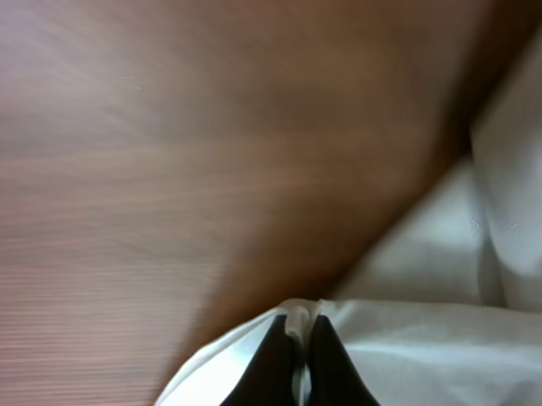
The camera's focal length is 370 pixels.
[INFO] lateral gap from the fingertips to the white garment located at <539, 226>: 86 millimeters right.
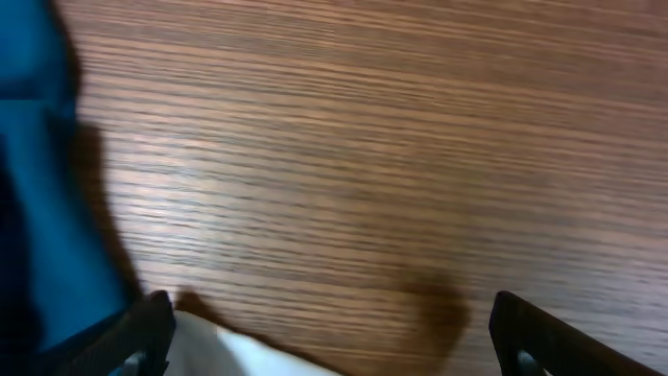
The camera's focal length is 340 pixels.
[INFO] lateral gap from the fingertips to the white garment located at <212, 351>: 37 millimeters left.
